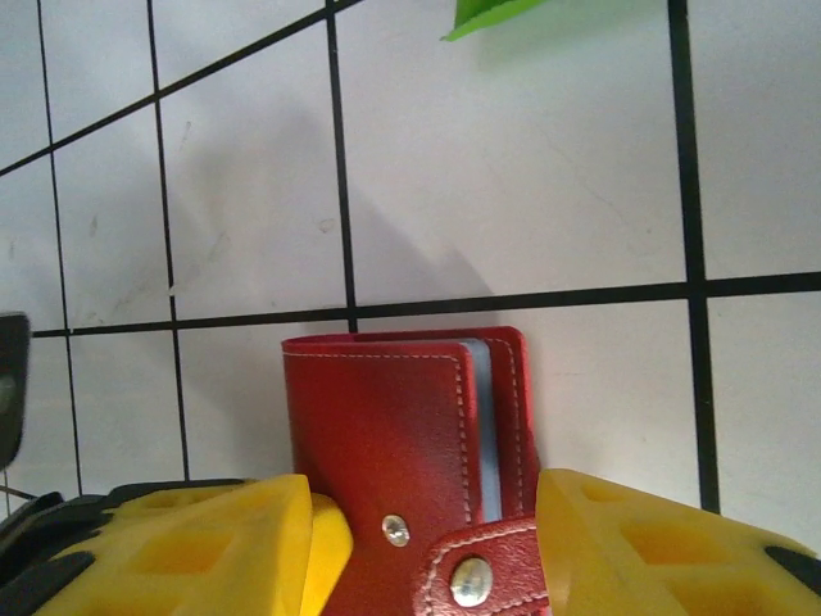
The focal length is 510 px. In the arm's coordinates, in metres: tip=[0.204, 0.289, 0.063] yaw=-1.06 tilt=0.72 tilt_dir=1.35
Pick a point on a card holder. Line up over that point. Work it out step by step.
Card holder: at (382, 404)
Where the gripper would land: (506, 449)
Offset right in the picture ≈ -0.031 m
Offset up in the picture ≈ 0.010 m
Picture right, in the arm's axes = (cos(yaw), sin(yaw)) = (cos(-1.06), sin(-1.06)) = (0.489, -0.872)
Picture up, in the arm's axes = (-sin(yaw), cos(yaw)) = (0.872, 0.489)
Move = offset right · picture right + offset up · picture up = -0.031 · (0.489, -0.872) + 0.010 · (0.872, 0.489) = (-0.006, 0.032) m
Goal = tip + move = (0.204, 0.289) + (-0.006, 0.032) = (0.198, 0.321) m
Distance to move = √((-0.006)² + 0.032²) = 0.033 m
Lined up before moving (within 0.02 m)? 0.033 ≥ 0.02, so no
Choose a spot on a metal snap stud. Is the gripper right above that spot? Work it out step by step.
Metal snap stud: at (471, 583)
Where the gripper would land: (506, 449)
Offset right in the picture ≈ -0.002 m
Offset up in the picture ≈ -0.029 m
Picture right, in the arm's axes = (cos(yaw), sin(yaw)) = (cos(-1.06), sin(-1.06)) = (0.489, -0.872)
Picture up, in the arm's axes = (-sin(yaw), cos(yaw)) = (0.872, 0.489)
Move = offset right · picture right + offset up · picture up = -0.002 · (0.489, -0.872) + (-0.029) · (0.872, 0.489) = (-0.026, -0.012) m
Goal = tip + move = (0.204, 0.289) + (-0.026, -0.012) = (0.178, 0.277) m
Distance to move = √((-0.026)² + (-0.012)²) = 0.029 m
Lined up (within 0.02 m)? 0.029 ≥ 0.02, so no
